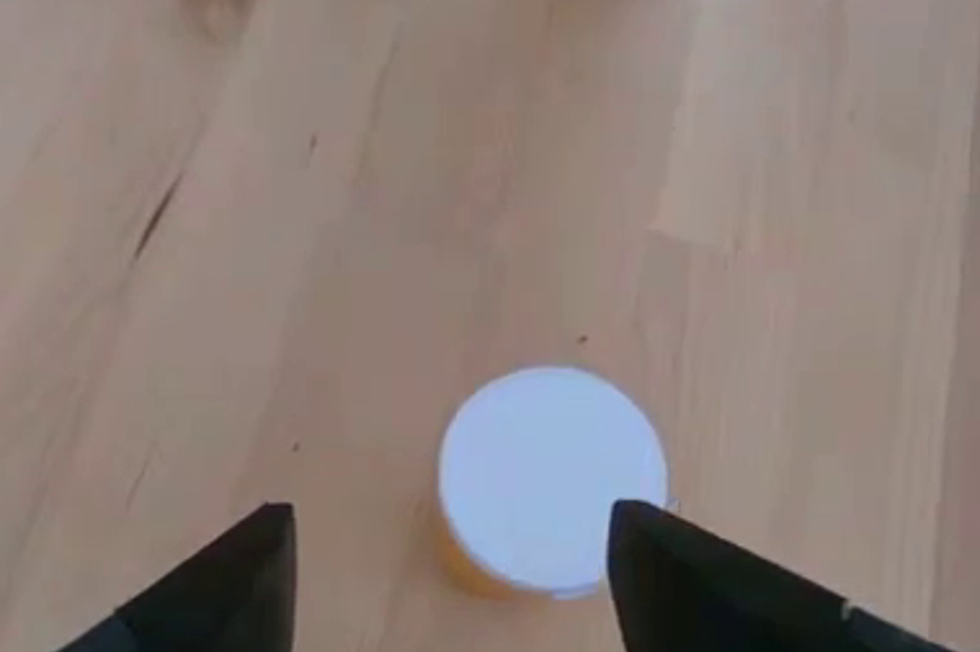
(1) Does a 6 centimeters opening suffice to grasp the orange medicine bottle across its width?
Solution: Yes.
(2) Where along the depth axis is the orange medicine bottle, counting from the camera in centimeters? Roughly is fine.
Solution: 16 centimeters.
